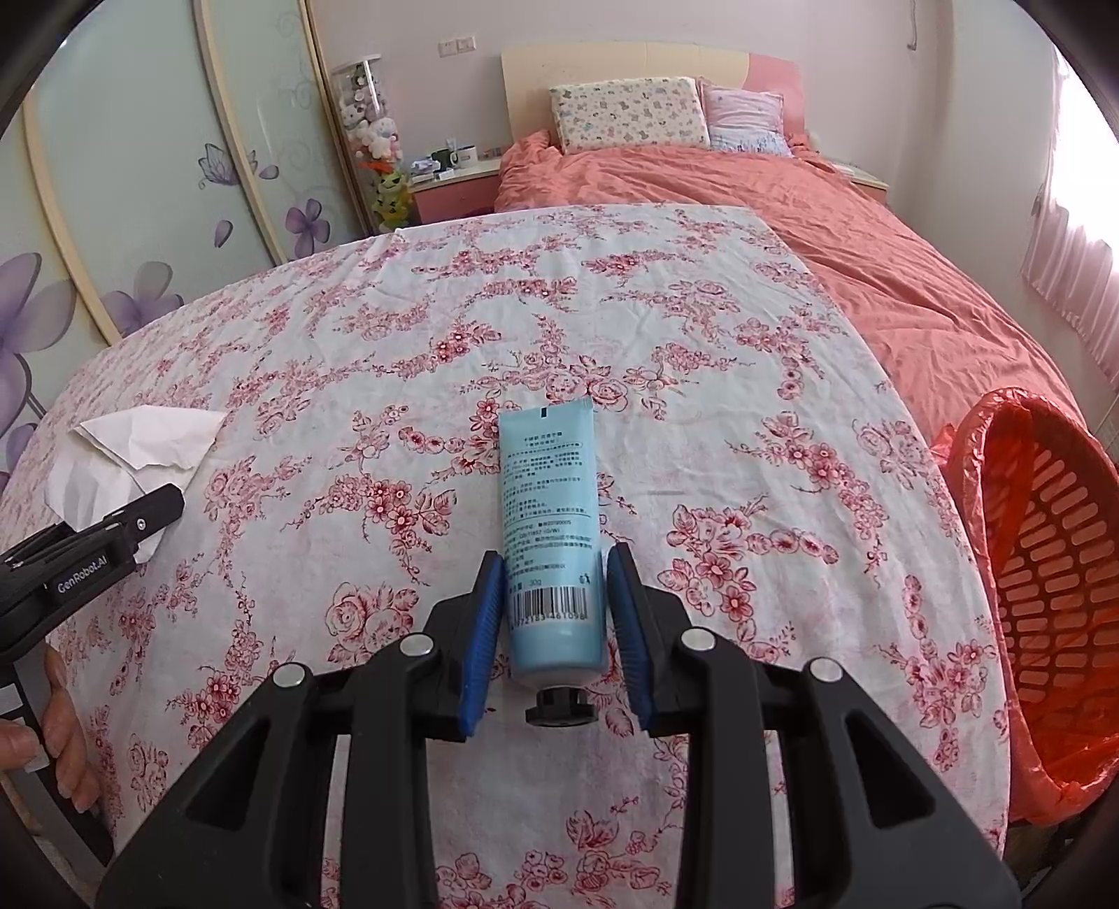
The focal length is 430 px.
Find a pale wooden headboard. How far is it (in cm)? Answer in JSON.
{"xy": [522, 96], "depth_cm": 142.8}
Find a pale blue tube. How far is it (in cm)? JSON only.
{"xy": [550, 477], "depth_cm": 13.3}
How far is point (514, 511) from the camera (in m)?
0.128
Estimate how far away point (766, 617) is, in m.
0.112
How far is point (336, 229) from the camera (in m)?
1.647
